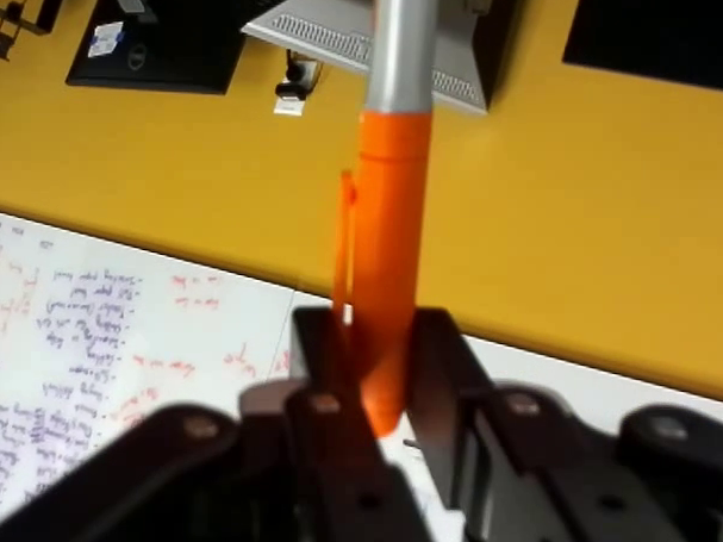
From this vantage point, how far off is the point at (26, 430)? Around 85.9 in
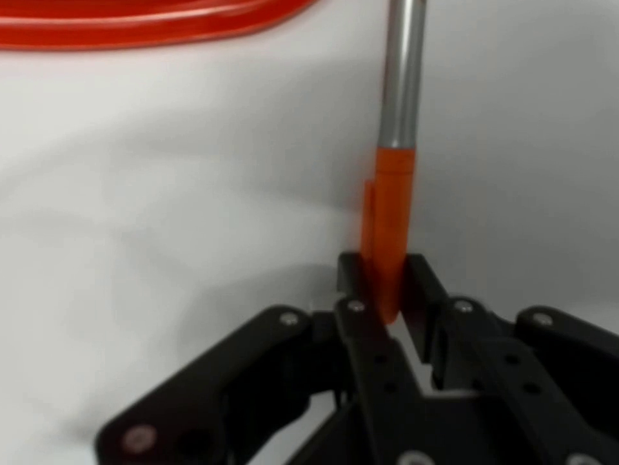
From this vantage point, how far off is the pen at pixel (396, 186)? Around 5.9 in
